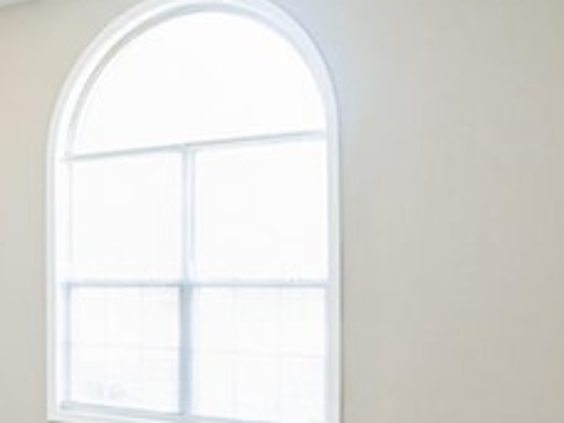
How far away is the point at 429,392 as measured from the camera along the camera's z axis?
3501 millimetres

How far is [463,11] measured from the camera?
11.8 feet

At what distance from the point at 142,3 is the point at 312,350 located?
6.90ft

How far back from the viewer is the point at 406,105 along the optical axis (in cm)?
363

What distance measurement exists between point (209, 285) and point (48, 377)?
1161 mm

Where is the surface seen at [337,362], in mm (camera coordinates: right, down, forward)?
(237, 721, 3623)

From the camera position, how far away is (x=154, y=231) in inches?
164

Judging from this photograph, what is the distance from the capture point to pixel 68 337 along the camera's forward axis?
425cm

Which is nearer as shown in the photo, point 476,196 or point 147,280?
point 476,196

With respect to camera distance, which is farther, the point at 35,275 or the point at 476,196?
the point at 35,275

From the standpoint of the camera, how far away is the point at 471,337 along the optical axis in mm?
3470

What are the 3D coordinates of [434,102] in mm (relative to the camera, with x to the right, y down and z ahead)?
(635, -478, 3588)

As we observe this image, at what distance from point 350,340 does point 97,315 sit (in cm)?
151

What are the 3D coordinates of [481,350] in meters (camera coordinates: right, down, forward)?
(0.82, 0.61, 3.45)

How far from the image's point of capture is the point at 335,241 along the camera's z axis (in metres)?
3.68

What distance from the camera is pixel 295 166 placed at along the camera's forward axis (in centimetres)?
388

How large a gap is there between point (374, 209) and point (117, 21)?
71.0 inches

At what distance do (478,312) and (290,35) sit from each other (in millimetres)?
1582

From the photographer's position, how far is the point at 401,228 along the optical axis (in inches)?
141

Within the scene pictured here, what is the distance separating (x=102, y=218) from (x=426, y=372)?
1.98 meters
